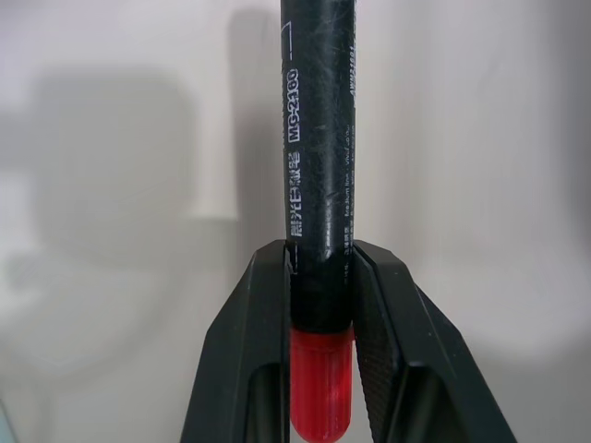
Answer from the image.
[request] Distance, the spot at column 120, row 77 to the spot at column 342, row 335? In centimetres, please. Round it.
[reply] It's about 11cm.
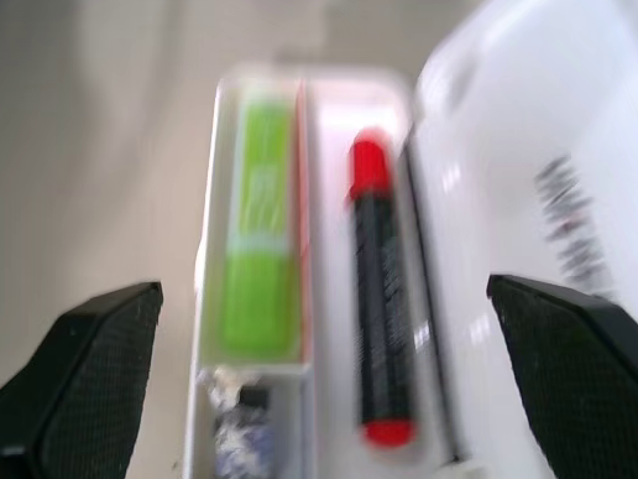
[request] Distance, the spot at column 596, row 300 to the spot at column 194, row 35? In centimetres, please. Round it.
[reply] It's about 23cm.
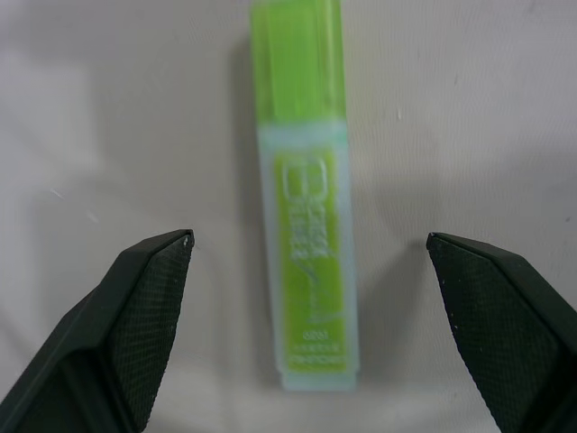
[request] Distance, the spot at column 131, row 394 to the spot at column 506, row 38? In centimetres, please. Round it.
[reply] It's about 12cm.
